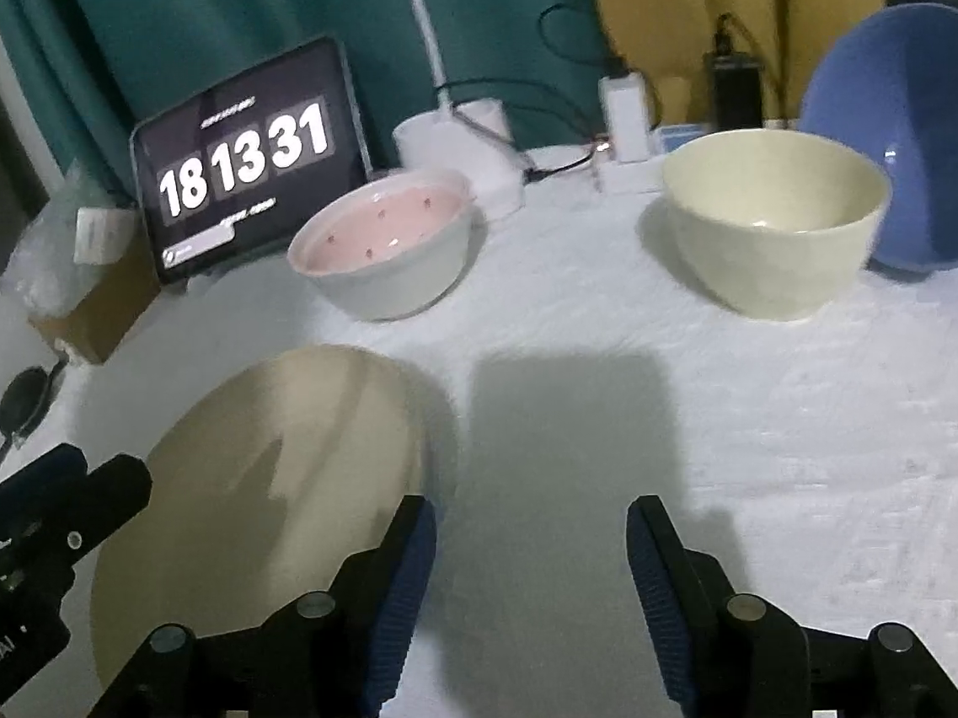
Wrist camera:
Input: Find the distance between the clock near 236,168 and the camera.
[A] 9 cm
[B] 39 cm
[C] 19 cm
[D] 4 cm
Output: [B] 39 cm
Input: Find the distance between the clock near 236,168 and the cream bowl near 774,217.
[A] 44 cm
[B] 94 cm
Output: [A] 44 cm
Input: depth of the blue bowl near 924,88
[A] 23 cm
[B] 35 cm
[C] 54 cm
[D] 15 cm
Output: [A] 23 cm
